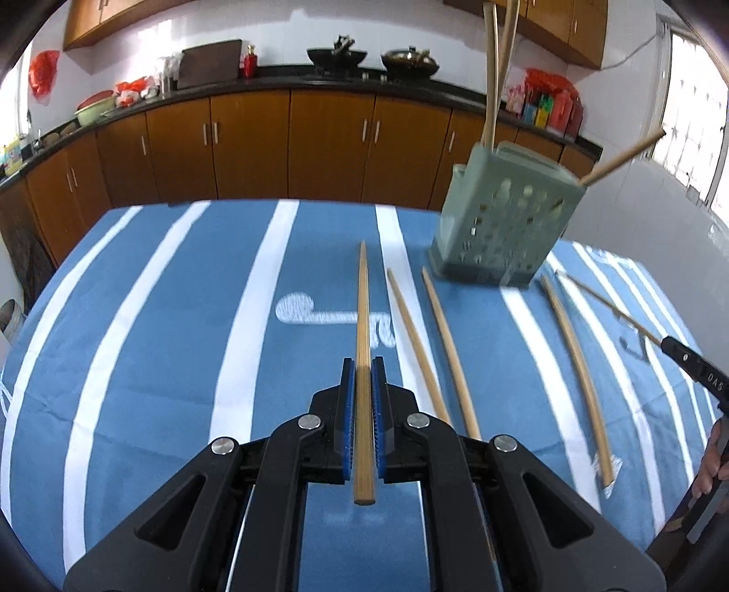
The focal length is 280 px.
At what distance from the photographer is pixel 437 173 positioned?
1.347 metres

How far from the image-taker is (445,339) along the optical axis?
0.741 feet

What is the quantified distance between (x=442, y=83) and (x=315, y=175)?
1.103 m

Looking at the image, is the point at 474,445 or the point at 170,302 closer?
the point at 474,445

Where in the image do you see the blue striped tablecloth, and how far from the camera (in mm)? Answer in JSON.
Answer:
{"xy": [182, 342], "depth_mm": 190}

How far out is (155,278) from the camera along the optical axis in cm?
23.1

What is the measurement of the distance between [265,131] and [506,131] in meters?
1.223

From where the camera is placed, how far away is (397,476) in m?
0.061

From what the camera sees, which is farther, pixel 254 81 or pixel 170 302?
pixel 254 81

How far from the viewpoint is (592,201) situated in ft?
4.545

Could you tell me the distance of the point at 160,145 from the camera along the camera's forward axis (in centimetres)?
97.8

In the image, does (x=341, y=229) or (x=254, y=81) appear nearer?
(x=341, y=229)

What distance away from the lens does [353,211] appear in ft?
1.186

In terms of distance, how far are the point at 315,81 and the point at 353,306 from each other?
120.8 centimetres

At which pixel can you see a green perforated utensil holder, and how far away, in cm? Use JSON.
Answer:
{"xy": [501, 227], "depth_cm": 23.9}

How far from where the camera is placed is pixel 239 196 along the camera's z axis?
1292 millimetres

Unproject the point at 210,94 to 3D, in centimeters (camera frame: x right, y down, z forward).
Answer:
(-69.0, -90.7, 88.7)

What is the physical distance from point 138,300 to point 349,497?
0.820 ft

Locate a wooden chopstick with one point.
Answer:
[363, 310]

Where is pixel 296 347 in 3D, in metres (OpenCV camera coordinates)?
(-0.050, 0.039, 0.207)
